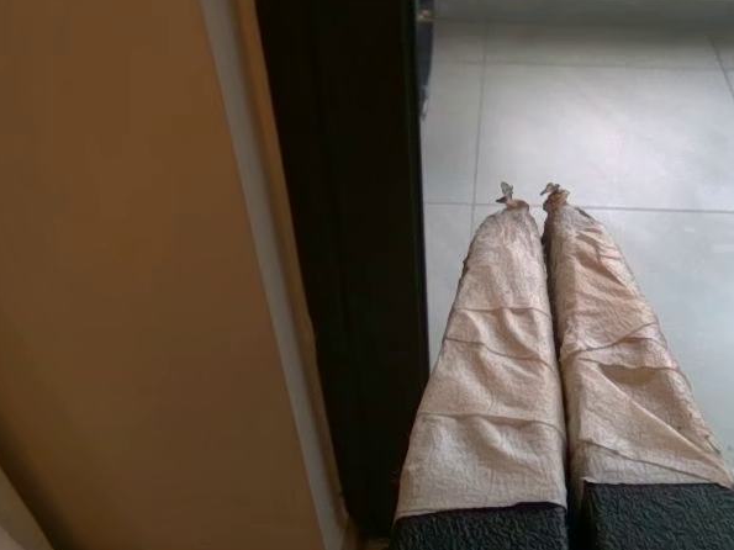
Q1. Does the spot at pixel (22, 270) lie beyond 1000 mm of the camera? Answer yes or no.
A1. No

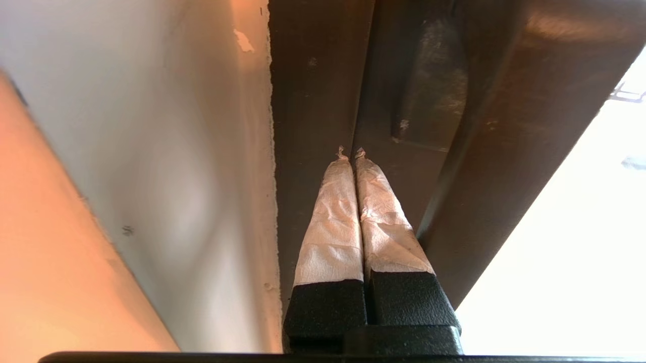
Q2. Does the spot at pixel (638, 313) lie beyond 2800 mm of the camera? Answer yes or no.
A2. No

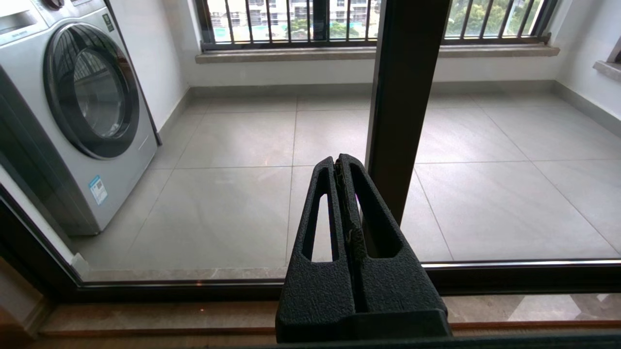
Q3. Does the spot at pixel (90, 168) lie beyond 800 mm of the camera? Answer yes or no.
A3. Yes

